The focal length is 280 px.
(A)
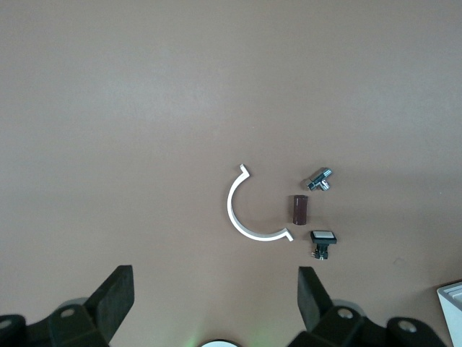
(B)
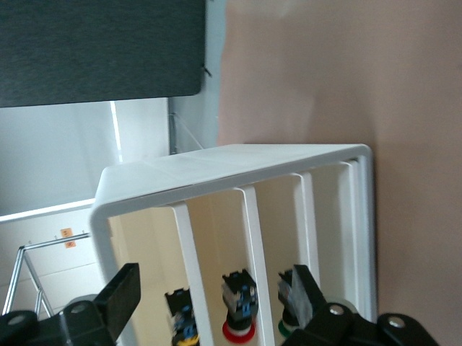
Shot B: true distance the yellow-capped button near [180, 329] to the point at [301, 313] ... 0.190 meters
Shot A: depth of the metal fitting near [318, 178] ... 0.591 meters
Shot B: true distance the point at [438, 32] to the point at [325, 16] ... 0.147 meters
